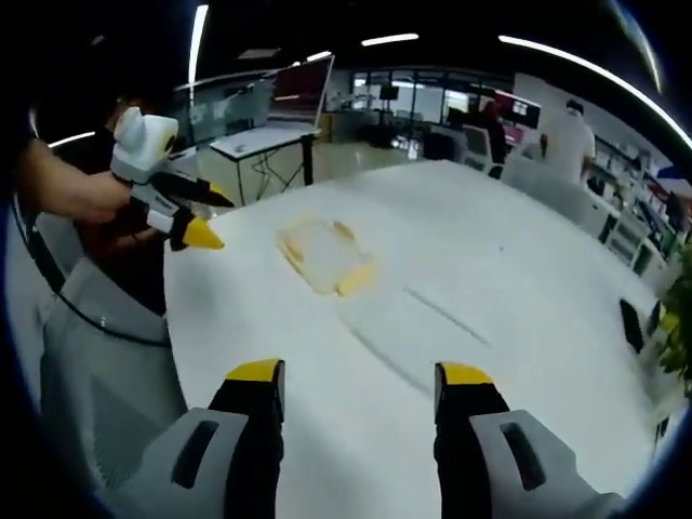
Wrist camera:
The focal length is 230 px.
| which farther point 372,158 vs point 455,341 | point 372,158 |
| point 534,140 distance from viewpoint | 202 cm |
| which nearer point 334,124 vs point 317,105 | point 317,105 |
